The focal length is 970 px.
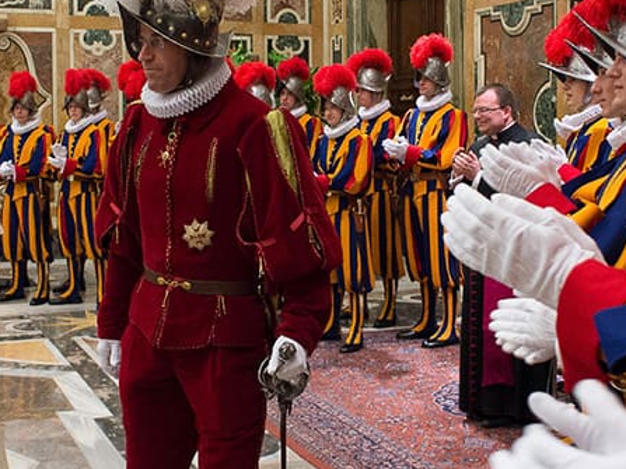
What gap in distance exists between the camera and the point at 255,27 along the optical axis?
13.2m

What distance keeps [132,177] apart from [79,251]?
675 centimetres

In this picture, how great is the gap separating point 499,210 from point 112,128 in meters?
8.49

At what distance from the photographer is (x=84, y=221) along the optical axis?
948cm

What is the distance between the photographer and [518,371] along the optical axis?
5.02 meters

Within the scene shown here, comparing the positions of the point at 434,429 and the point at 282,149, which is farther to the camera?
the point at 434,429

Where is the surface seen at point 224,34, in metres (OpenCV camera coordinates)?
(-0.27, -0.62, 3.03)

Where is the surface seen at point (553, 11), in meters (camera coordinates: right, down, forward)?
(2.18, -2.02, 8.57)

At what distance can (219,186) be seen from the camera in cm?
285

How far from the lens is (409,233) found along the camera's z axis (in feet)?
25.5

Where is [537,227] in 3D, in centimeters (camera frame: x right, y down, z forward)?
(41, -1, 176)

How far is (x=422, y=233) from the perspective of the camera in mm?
7663

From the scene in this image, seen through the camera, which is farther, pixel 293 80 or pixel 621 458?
pixel 293 80

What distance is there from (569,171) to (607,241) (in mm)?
1740

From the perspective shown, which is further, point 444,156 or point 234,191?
point 444,156

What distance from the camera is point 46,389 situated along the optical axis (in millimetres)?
6156

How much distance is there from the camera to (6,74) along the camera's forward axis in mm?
12121

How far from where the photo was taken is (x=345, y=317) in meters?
8.56

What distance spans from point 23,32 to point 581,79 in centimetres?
874

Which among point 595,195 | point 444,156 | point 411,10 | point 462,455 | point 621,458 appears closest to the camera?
point 621,458

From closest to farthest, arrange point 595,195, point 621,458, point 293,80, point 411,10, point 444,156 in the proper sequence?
point 621,458, point 595,195, point 444,156, point 293,80, point 411,10

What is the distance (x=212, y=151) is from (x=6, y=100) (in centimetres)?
1010

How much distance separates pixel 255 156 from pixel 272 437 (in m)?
2.45
